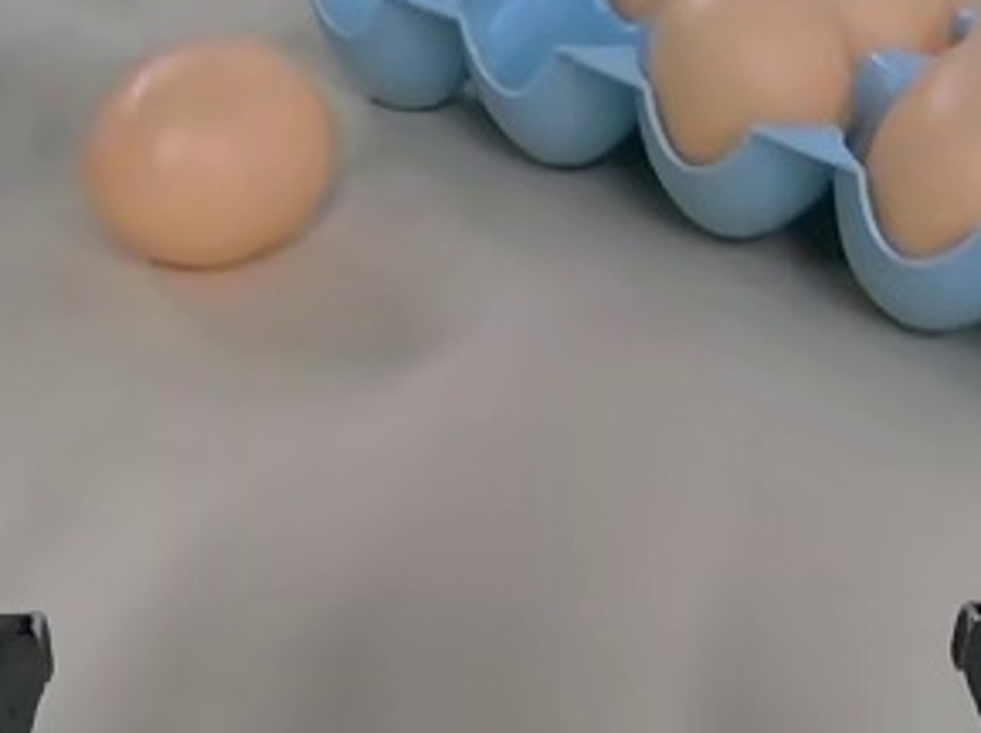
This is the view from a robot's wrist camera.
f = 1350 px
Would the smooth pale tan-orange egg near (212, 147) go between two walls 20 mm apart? Nope.
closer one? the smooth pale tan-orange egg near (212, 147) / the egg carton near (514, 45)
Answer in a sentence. Of the smooth pale tan-orange egg near (212, 147) and the egg carton near (514, 45), the shallower in depth is the smooth pale tan-orange egg.
